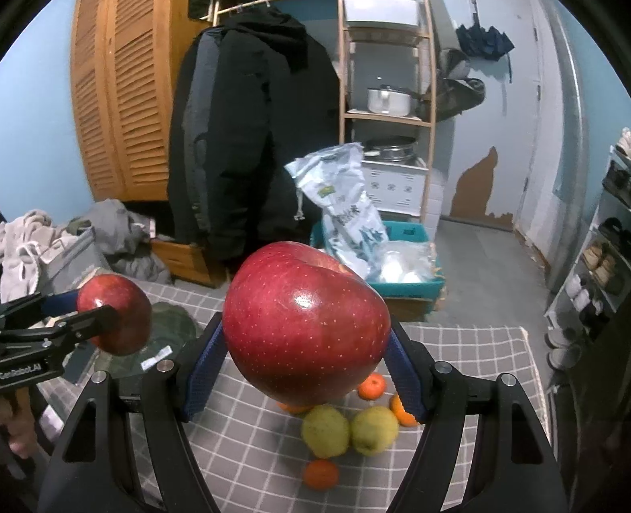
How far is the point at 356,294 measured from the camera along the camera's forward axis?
0.086 meters

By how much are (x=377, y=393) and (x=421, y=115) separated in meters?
0.862

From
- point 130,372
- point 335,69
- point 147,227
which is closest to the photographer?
point 130,372

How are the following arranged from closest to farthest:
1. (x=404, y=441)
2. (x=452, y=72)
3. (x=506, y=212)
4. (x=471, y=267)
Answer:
1. (x=404, y=441)
2. (x=452, y=72)
3. (x=471, y=267)
4. (x=506, y=212)

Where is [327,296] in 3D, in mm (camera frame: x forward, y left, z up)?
(81, -4, -13)

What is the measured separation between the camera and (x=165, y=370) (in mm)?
65

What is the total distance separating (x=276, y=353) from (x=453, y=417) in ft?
0.192

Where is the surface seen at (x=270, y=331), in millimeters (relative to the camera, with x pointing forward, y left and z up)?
(77, 15, -24)

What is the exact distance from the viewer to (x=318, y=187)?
0.560m

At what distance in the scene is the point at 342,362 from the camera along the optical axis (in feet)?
0.254

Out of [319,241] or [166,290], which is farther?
[319,241]

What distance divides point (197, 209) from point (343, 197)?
0.433 m

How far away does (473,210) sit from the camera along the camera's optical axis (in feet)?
4.820

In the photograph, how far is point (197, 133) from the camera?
0.547 meters

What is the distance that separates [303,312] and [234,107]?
613 millimetres

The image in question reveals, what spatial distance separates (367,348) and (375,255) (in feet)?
1.809

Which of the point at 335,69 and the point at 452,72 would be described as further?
the point at 335,69

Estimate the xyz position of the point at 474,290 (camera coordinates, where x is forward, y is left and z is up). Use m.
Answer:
(1.015, -0.774, -0.165)

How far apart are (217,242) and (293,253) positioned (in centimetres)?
63.0

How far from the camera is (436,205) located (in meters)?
1.068

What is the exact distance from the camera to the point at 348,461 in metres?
0.254

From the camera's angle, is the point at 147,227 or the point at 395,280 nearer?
the point at 395,280

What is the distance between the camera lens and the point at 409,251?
0.584 meters
